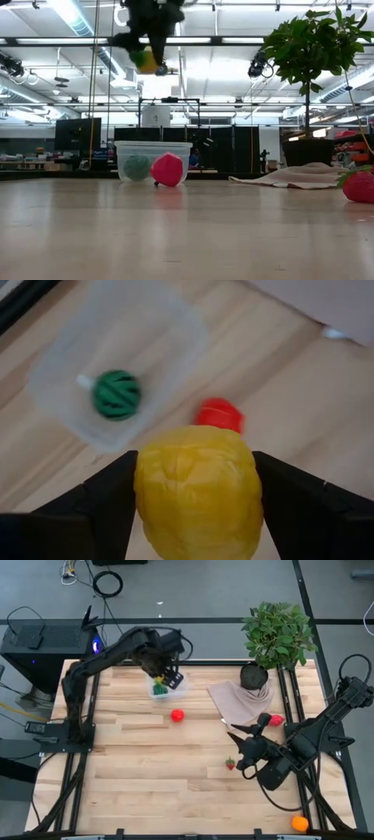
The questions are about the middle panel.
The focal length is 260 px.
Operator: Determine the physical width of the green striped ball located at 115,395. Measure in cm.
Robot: The green striped ball located at 115,395 is approximately 5.2 cm in width.
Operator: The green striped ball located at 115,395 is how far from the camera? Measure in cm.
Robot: The green striped ball located at 115,395 has a depth from the camera of 28.7 cm.
